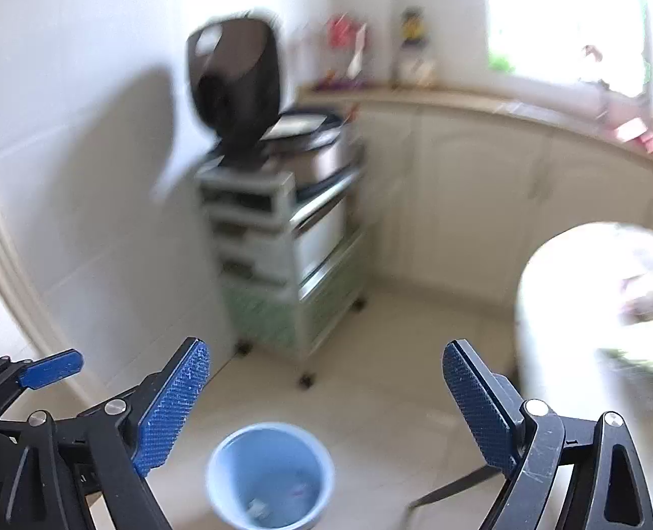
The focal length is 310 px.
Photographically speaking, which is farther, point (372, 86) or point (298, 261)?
point (372, 86)

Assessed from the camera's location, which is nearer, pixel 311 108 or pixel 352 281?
pixel 311 108

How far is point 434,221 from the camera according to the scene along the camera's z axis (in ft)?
3.332

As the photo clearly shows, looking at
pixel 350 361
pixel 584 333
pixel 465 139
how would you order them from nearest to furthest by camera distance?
pixel 584 333 → pixel 465 139 → pixel 350 361

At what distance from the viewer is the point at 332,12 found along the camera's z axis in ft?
3.287

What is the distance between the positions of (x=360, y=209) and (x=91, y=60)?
94.5 centimetres

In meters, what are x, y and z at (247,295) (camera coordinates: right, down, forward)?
(-0.227, 0.089, 0.876)

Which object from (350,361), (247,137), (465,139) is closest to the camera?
(247,137)

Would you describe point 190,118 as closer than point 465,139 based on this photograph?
Yes

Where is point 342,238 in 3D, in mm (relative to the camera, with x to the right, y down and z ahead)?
(53, -87, 1016)

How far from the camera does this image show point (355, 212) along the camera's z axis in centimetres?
107.1

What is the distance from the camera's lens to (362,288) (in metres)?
1.272

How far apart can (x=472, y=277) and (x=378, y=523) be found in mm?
874

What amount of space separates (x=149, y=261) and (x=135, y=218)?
0.120 meters

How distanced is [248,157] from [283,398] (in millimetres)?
723

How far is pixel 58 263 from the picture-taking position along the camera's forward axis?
46.5 cm

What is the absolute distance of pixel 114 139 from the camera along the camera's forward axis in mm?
509

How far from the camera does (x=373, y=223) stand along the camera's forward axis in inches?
44.59

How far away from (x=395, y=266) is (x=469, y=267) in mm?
294

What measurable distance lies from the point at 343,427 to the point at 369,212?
2.419ft

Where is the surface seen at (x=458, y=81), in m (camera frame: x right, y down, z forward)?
(0.596, -0.816, 1.134)

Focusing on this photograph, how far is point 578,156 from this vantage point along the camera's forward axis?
64.9 cm

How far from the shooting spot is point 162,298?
2.427ft
